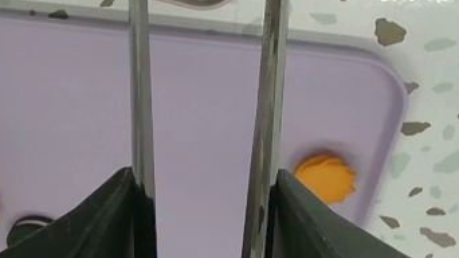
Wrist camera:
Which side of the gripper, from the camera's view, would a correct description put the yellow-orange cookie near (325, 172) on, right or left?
right
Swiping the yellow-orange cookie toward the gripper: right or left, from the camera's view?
left
